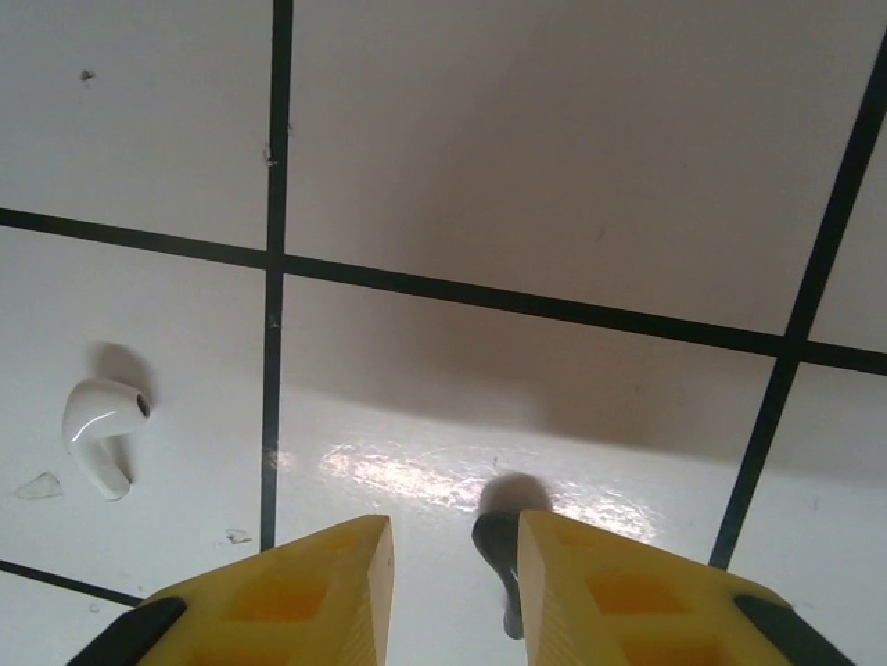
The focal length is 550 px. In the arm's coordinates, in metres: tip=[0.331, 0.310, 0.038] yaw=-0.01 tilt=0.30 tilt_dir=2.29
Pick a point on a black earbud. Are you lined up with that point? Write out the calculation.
Black earbud: pixel (498, 539)
Where the gripper would land: (477, 473)
Gap right in the image ≈ 0.005 m
Gap up in the image ≈ -0.013 m
Image right, in the arm's axes = (cos(yaw), sin(yaw)) = (cos(-0.01), sin(-0.01)) = (1.000, -0.010)
Image up, in the arm's axes = (-sin(yaw), cos(yaw)) = (0.010, 1.000)
Move = gap right · image right + gap up · image up = 0.005 · (1.000, -0.010) + (-0.013) · (0.010, 1.000) = (0.005, -0.013) m
Goal = tip + move = (0.331, 0.310) + (0.005, -0.013) = (0.336, 0.297) m
Length of the move = √(0.005² + (-0.013)²) = 0.014 m
Lined up (within 0.02 m)? 0.014 < 0.02, so yes
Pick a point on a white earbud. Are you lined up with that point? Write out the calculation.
White earbud: pixel (101, 437)
Where the gripper would land: (477, 473)
Gap right in the image ≈ -0.085 m
Gap up in the image ≈ 0.005 m
Image right, in the arm's axes = (cos(yaw), sin(yaw)) = (cos(-0.01), sin(-0.01)) = (1.000, -0.010)
Image up, in the arm's axes = (-sin(yaw), cos(yaw)) = (0.010, 1.000)
Move = gap right · image right + gap up · image up = -0.085 · (1.000, -0.010) + 0.005 · (0.010, 1.000) = (-0.085, 0.006) m
Goal = tip + move = (0.331, 0.310) + (-0.085, 0.006) = (0.246, 0.316) m
Length of the move = √((-0.085)² + 0.006²) = 0.085 m
Lined up (within 0.02 m)? 0.085 ≥ 0.02, so no
